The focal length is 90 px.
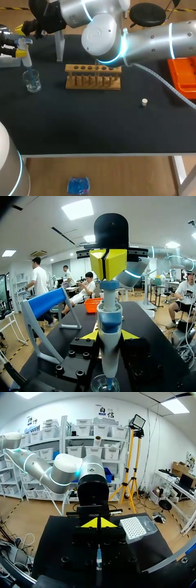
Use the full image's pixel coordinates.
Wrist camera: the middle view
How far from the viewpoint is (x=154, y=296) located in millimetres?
3577

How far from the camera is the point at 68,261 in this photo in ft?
18.257

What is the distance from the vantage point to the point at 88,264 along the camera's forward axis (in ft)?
17.782

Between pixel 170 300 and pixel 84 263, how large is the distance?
210.19 inches

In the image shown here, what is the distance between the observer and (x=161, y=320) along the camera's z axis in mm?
1589

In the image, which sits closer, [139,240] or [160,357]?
[160,357]

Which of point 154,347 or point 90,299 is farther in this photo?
point 90,299

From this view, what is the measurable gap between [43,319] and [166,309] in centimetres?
323.8

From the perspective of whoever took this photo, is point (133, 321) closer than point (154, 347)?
No

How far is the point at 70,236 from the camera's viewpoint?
243.8cm

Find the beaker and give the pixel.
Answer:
[105,384]

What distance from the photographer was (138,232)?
7.360 feet

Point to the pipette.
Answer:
[108,318]

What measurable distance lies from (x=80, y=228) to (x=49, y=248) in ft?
6.093

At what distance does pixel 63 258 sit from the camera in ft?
16.462

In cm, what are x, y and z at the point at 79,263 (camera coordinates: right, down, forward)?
(-125.5, -203.8, 550.7)

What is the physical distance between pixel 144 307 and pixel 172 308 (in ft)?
3.545

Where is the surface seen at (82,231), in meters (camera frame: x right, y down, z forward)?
(-0.565, -2.030, 2.251)

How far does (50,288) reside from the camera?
270.2 centimetres
